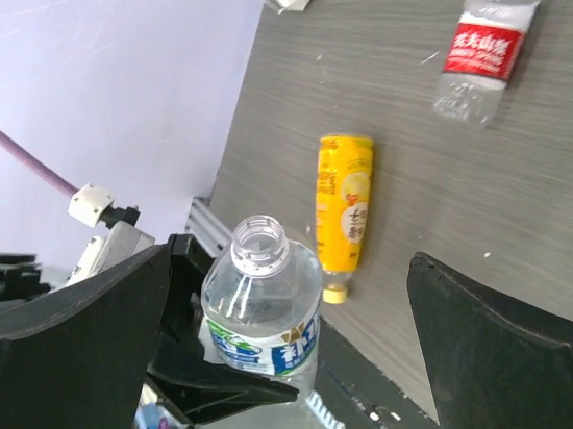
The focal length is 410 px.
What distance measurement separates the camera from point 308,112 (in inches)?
25.43

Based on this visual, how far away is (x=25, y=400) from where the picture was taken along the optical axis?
7.2 cm

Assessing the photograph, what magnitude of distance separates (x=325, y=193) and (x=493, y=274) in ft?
0.691

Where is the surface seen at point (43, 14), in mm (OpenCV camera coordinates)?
(-397, -327, 659)

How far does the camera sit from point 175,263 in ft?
0.974

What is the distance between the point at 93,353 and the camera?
0.311 feet

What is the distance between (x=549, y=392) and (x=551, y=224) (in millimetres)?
360

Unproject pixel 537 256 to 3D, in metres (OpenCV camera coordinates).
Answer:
(0.233, 0.039, 0.373)

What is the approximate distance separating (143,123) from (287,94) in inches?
12.35

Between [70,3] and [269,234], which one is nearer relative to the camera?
[269,234]

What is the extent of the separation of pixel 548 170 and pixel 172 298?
13.67 inches

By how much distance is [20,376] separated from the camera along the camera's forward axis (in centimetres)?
7.0

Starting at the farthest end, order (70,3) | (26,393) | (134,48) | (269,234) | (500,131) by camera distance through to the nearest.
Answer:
(134,48), (70,3), (500,131), (269,234), (26,393)

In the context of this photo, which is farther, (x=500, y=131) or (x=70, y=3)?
(x=70, y=3)

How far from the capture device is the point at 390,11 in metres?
0.531

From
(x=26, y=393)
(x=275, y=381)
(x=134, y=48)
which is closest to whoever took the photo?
(x=26, y=393)

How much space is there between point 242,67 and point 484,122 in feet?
2.011

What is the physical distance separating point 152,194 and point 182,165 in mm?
91

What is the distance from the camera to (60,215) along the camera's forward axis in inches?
31.74

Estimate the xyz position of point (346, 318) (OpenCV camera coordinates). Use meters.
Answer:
(0.081, 0.140, 0.553)

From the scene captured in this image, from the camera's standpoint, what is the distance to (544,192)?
1.218 ft

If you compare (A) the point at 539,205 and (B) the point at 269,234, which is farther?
(A) the point at 539,205

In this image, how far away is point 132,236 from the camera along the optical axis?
0.231 meters
